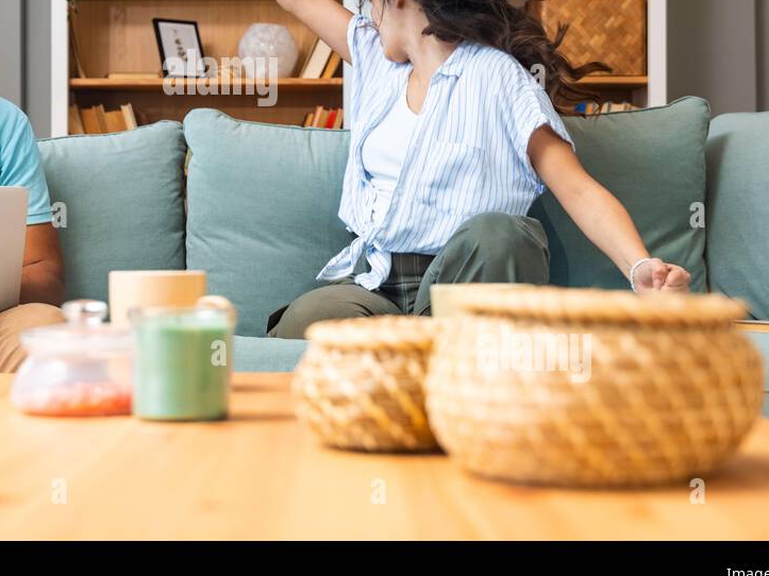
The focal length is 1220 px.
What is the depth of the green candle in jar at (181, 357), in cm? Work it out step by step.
Endpoints: (181, 308), (181, 422)
Actual size ≈ 8.1 cm
Size in the image = 422 - 308 = 114 px
Depth = focal length · actual size / size in the image = 1220 · 8.1 / 114 = 86.7 cm
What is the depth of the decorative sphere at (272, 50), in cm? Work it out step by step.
Endpoints: (237, 51), (299, 51)
Actual size ≈ 20.5 cm
Size in the image = 299 - 237 = 62 px
Depth = focal length · actual size / size in the image = 1220 · 20.5 / 62 = 403.4 cm
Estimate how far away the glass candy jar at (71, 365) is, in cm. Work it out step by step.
Endpoints: (11, 385), (132, 385)
Actual size ≈ 9.1 cm
Size in the image = 132 - 11 = 121 px
Depth = focal length · actual size / size in the image = 1220 · 9.1 / 121 = 91.8 cm
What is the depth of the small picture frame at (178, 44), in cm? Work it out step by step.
Endpoints: (178, 19), (178, 77)
Actual size ≈ 20.1 cm
Size in the image = 77 - 19 = 58 px
Depth = focal length · actual size / size in the image = 1220 · 20.1 / 58 = 422.8 cm
